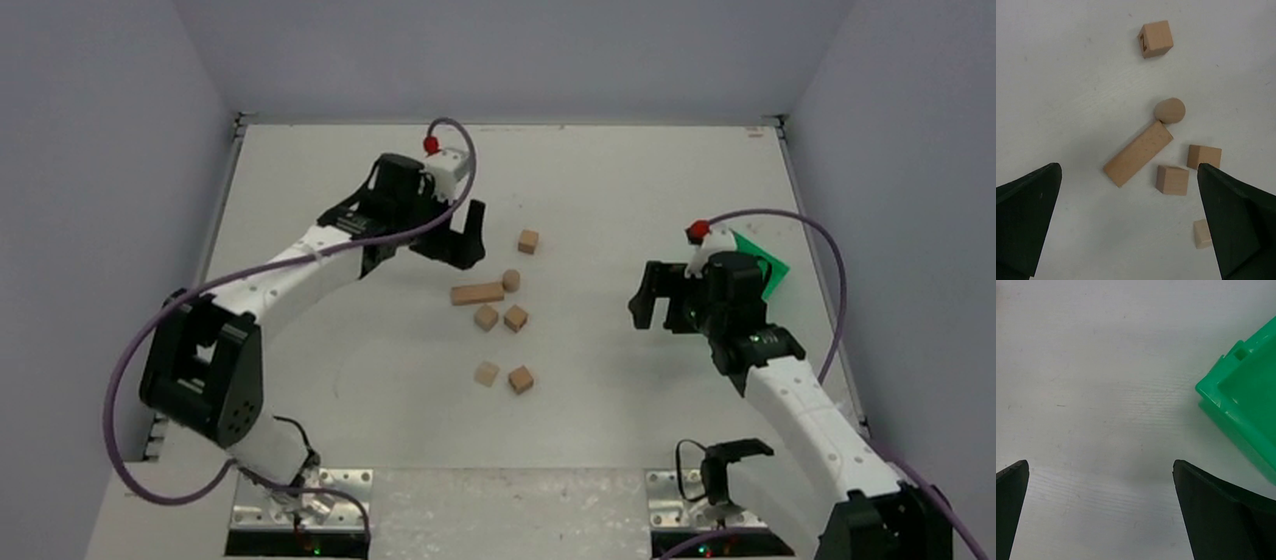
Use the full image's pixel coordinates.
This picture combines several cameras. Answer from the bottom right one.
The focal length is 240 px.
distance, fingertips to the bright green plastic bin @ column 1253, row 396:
16.3 centimetres
